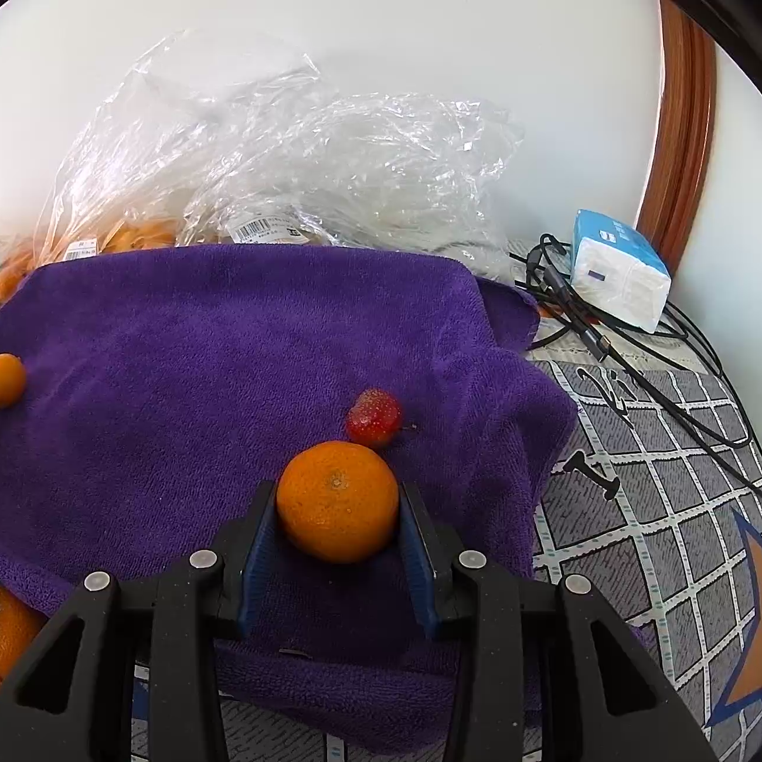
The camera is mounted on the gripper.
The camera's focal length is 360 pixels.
**Question:** Check whether the orange located at (338, 493) measures more than 2.3 cm from side to side.
1: Yes
2: No
**Answer:** 1: Yes

**Question:** If you stretched a string from the orange located at (338, 493) straight to the small red fruit located at (374, 419), how long would it be? I need it in cm.
**Answer:** 4 cm

